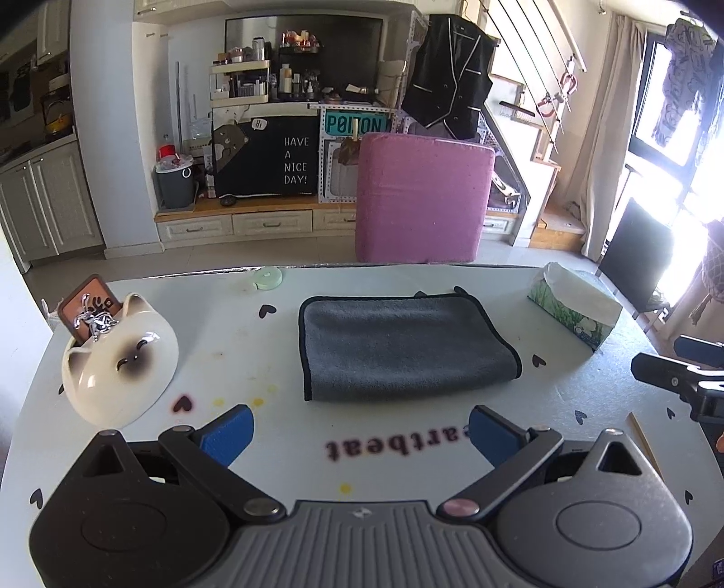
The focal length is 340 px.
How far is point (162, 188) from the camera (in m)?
1.663
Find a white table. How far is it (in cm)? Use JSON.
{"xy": [254, 353], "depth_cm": 45.5}
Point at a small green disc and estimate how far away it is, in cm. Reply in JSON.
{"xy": [268, 277], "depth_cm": 55.1}
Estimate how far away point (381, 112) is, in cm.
155.5
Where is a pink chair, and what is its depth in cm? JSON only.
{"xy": [423, 197], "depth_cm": 167.4}
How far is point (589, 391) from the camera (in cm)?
45.3
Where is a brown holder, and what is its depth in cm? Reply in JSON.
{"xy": [88, 303], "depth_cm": 30.9}
